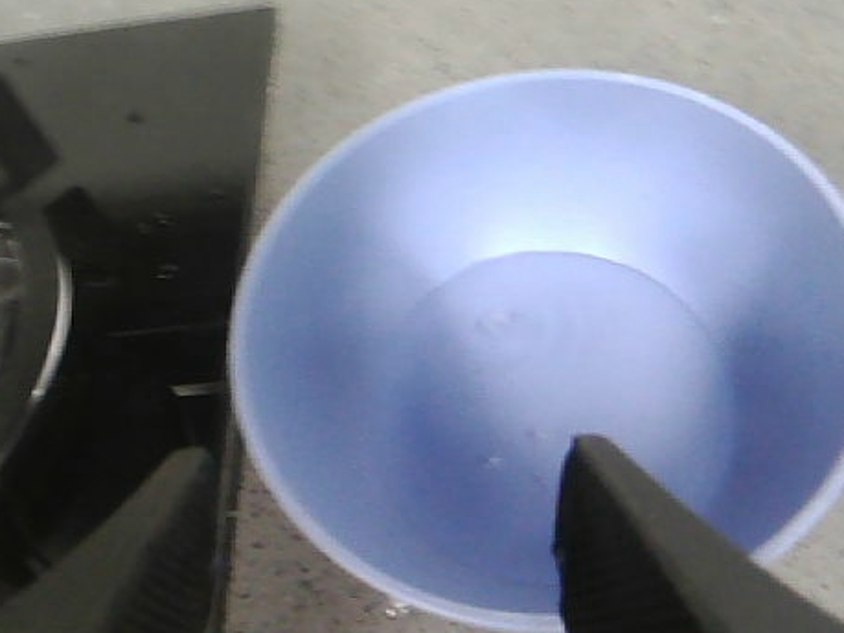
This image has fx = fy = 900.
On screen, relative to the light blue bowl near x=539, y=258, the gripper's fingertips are lower.
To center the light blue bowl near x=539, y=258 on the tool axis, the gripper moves 49 mm to the right and 29 mm down.
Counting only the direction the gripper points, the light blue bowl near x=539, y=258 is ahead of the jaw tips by 172 mm.
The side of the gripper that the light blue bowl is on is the right.
